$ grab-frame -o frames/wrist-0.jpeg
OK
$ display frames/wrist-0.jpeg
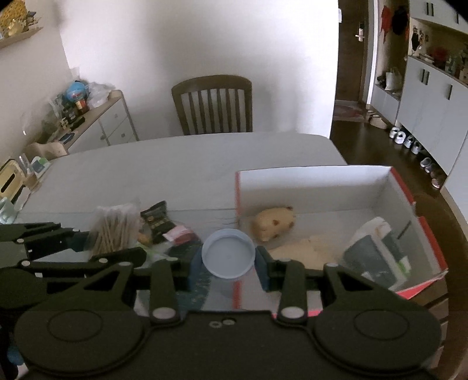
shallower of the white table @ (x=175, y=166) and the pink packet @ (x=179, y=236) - the pink packet
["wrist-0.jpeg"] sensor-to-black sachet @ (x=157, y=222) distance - 14.8 inches
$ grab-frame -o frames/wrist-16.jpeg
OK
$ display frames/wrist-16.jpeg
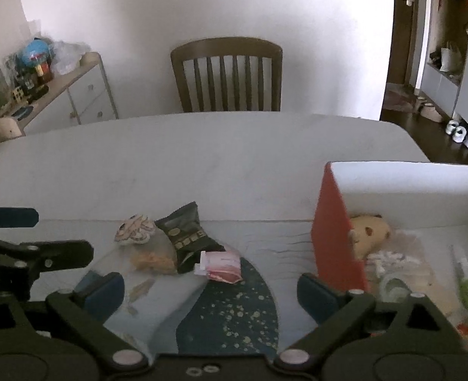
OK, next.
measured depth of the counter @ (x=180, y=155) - 18.6 inches
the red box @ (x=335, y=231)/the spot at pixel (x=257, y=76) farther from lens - the spot at pixel (x=257, y=76)
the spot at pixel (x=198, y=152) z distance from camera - 18.7 inches
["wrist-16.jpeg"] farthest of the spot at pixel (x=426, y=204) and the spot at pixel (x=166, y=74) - the spot at pixel (x=166, y=74)
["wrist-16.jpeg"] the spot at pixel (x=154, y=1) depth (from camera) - 35.8 inches
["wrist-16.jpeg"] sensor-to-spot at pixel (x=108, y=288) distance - 4.0 inches
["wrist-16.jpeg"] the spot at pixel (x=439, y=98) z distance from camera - 79.5 inches
